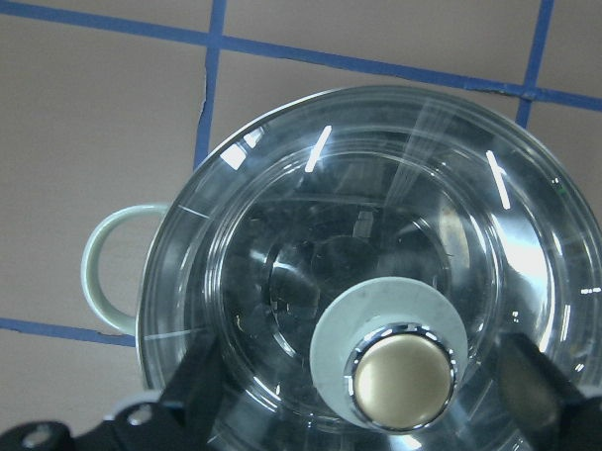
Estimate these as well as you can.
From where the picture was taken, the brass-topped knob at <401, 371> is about 17.2 cm away.
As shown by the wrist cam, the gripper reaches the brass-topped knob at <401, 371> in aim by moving down.
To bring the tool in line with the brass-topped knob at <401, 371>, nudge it right.
